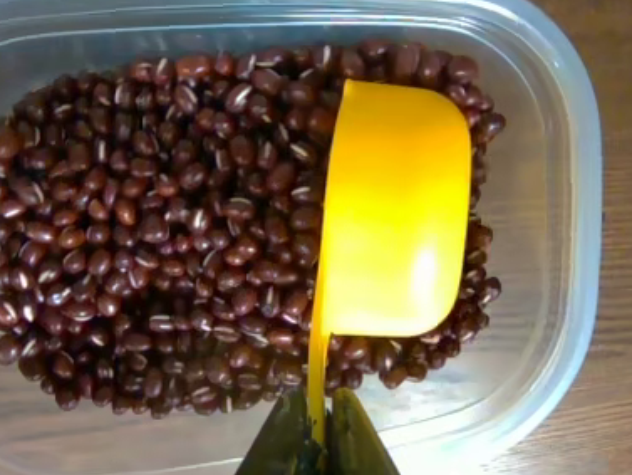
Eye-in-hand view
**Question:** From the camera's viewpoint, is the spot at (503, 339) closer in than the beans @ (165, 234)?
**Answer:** no

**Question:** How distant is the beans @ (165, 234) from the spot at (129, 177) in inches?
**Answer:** Looks like 0.7in.

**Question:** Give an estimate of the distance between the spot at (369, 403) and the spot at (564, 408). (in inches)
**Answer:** approx 3.4in

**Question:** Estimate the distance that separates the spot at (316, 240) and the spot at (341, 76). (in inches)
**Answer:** The distance is about 1.7in.

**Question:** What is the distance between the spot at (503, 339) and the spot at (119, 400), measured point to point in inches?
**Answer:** approx 5.7in

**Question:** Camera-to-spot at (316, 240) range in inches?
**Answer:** The spot at (316, 240) sits about 5.5in away.

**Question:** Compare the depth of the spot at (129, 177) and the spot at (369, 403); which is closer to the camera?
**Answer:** the spot at (129, 177)

